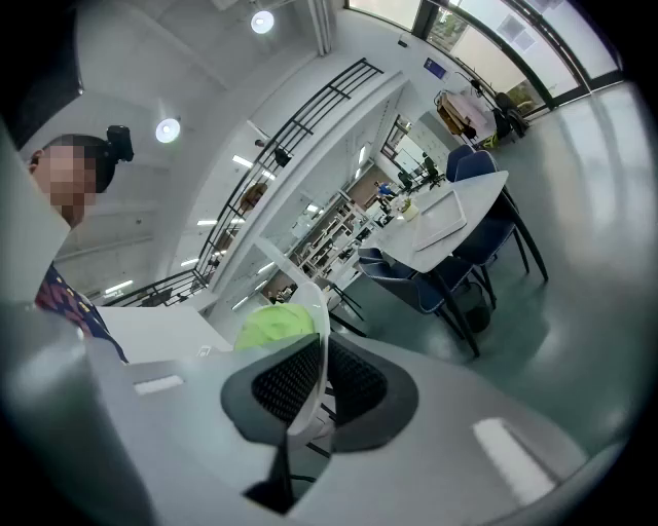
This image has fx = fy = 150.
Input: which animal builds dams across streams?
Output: a beaver
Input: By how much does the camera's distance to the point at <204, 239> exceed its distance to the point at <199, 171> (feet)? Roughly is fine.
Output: 4 feet
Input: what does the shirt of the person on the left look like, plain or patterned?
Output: patterned, dark with reddish marks
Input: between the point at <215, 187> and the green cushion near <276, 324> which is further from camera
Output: the point at <215, 187>
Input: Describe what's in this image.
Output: A tilted fisheye view of a bright, open indoor workspace with a table and chairs, an upper level with black railings, large windows, and a person with a blurred face at the left edge.
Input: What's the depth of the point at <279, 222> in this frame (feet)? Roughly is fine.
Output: 13 feet
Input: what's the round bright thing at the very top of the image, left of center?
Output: a ceiling light
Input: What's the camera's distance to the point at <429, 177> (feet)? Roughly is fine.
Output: 15 feet
